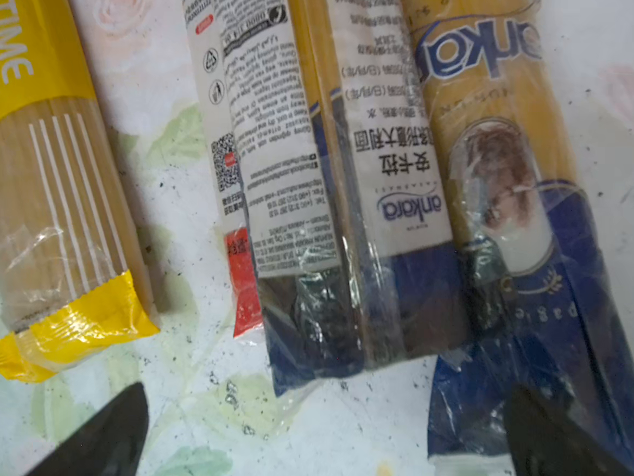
Checking alignment: is the white label at pixel (288, 205) over 10 mm off the gripper's pointing line? (Y/N)
Y.
If the gripper moves 30 mm straight forward, do its fingertips overshoot the position level with the white label at pixel (288, 205)? (Y/N)
N.
